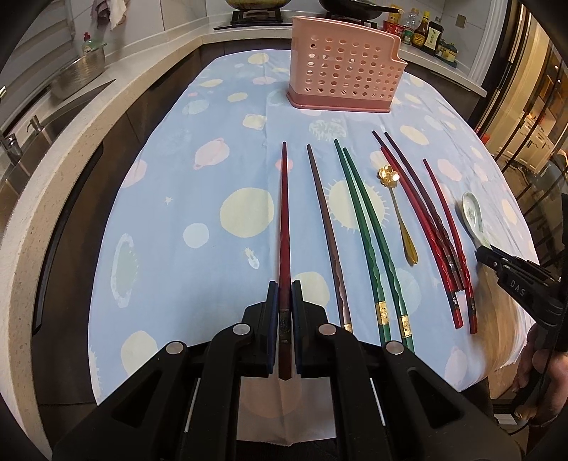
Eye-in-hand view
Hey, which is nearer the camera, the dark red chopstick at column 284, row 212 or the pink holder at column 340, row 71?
The dark red chopstick.
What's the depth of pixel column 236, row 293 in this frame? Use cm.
~16.3 cm.
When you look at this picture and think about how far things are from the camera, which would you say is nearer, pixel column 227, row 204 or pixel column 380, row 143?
Pixel column 227, row 204.
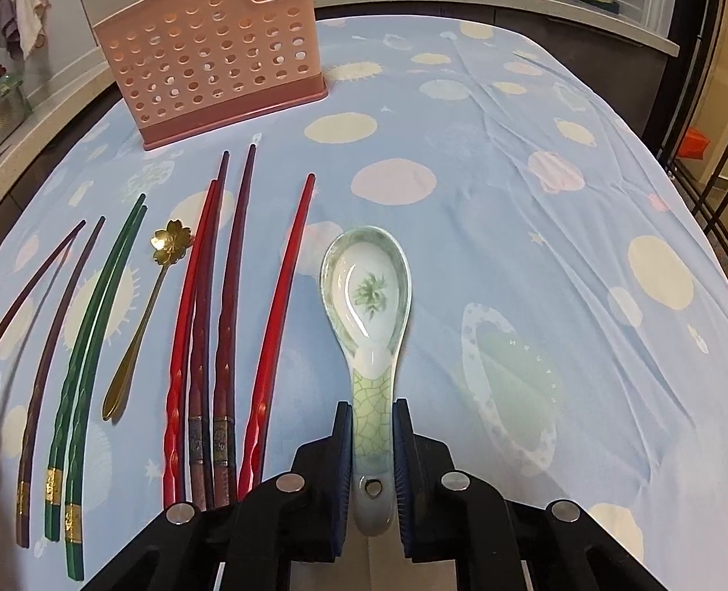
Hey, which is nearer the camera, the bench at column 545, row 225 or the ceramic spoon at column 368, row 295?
The ceramic spoon.
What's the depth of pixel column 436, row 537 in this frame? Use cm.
~5.9 cm.
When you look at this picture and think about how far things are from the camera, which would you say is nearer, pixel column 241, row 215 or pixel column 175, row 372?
Pixel column 175, row 372.
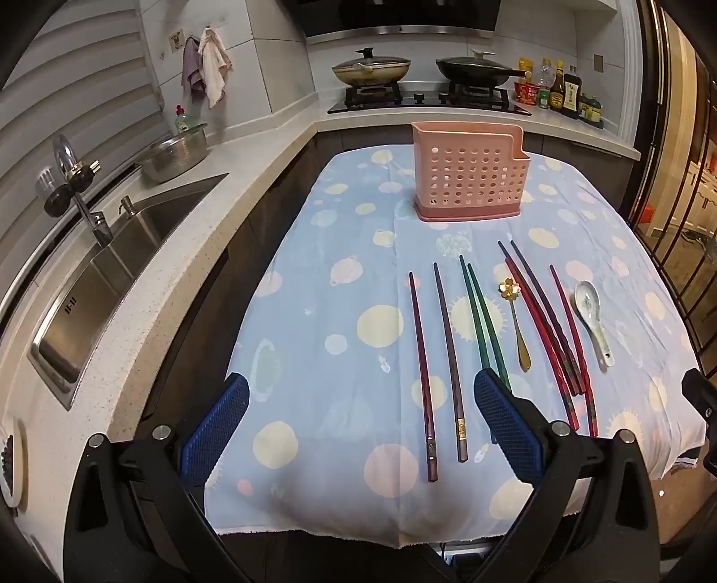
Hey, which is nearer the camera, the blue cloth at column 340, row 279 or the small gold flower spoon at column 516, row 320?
The small gold flower spoon.
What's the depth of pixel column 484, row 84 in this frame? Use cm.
~78.0 cm.
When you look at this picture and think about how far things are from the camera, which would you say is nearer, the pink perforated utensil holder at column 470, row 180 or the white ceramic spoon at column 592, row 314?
The white ceramic spoon.
